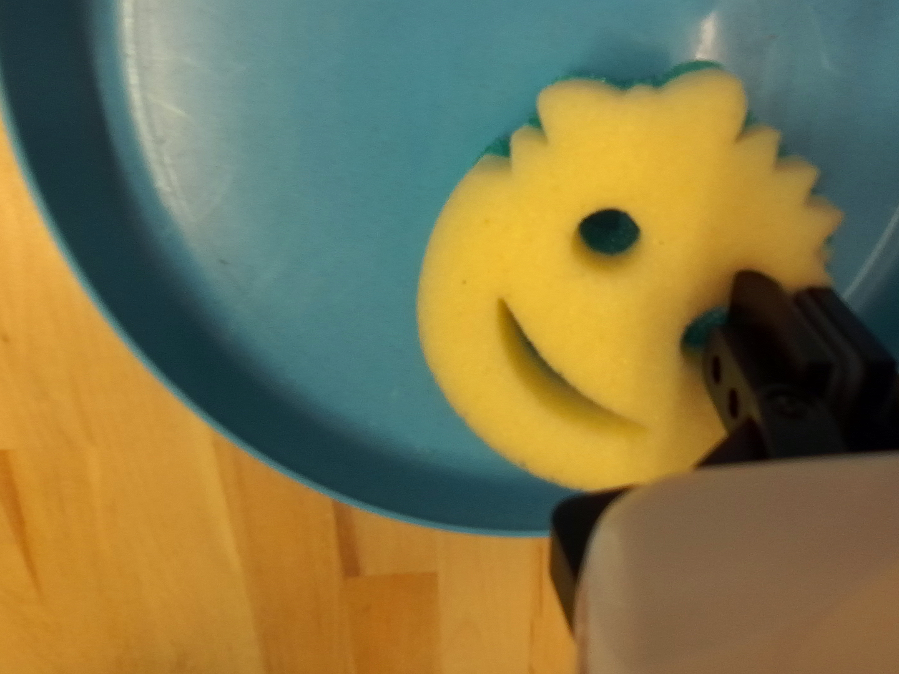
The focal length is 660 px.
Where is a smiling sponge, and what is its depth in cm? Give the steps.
Pixel: (599, 233)
Edges: (494, 449), (742, 88)
Size in the image = √((742 - 494)² + (449 - 88)²) = 438 px
True size ≈ 10.1 cm
Depth = focal length · true size / size in the image = 660 · 10.1 / 438 = 15.2 cm
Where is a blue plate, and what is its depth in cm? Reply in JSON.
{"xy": [253, 134], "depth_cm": 17.0}
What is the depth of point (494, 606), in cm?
26.0
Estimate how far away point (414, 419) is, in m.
0.213
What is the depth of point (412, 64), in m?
0.167
